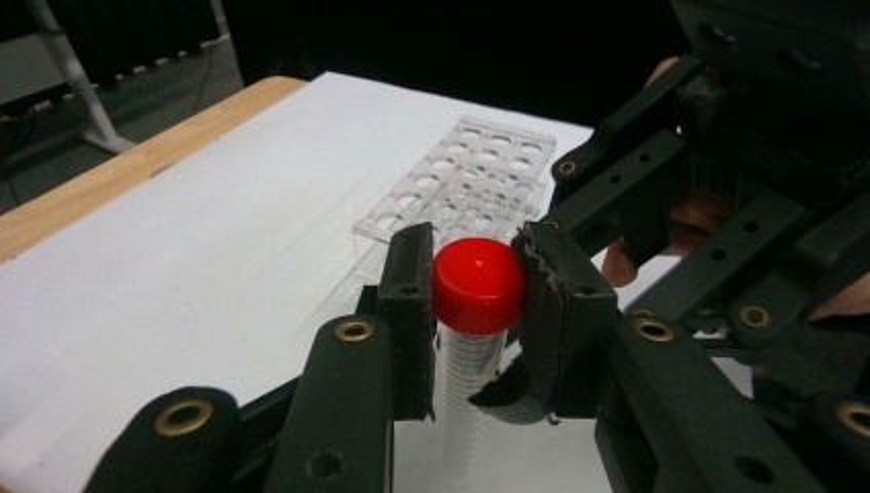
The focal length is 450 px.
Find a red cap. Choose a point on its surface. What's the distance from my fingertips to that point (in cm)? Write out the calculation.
Where the fingertips would meet: pixel (475, 272), depth ~ 11.2 cm
Red cap: pixel (479, 288), depth ~ 8.7 cm
Forward = object depth - fingertip depth = 8.7 - 11.2 = -2.5 cm
Right of the fingertips ~ -0.2 cm
Down from the fingertips ~ 0.2 cm
Distance = sqrt(forward**2 + right**2 + down**2) = sqrt((-2.5)**2 + (-0.2)**2 + 0.2**2) = 2.5 cm
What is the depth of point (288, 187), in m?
0.403
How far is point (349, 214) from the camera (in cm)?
37.8
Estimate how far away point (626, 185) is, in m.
0.135
